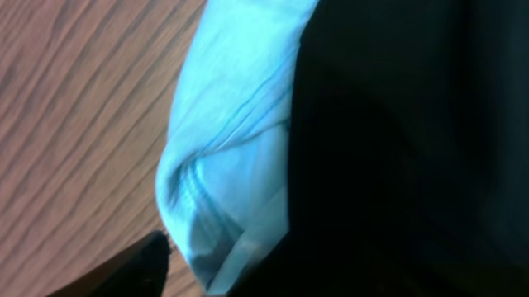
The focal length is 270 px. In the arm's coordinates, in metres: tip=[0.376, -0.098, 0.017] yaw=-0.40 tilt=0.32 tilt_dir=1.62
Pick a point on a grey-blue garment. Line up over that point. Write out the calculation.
Grey-blue garment: pixel (221, 178)
Spot straight below the gripper: (264, 236)
Gap right in the picture ≈ -0.020 m
Gap up in the picture ≈ 0.019 m
Picture right, in the arm's axes = (cos(yaw), sin(yaw)) = (cos(-0.40), sin(-0.40)) = (0.921, -0.389)
Picture up, in the arm's axes = (-sin(yaw), cos(yaw)) = (0.389, 0.921)
Move = gap right · picture right + gap up · picture up = -0.020 · (0.921, -0.389) + 0.019 · (0.389, 0.921) = (-0.011, 0.025) m
Goal = tip + move = (0.376, -0.098) + (-0.011, 0.025) = (0.365, -0.073) m
Length of the move = √((-0.011)² + 0.025²) = 0.027 m
Lined up before moving (within 0.02 m)? 0.027 ≥ 0.02, so no
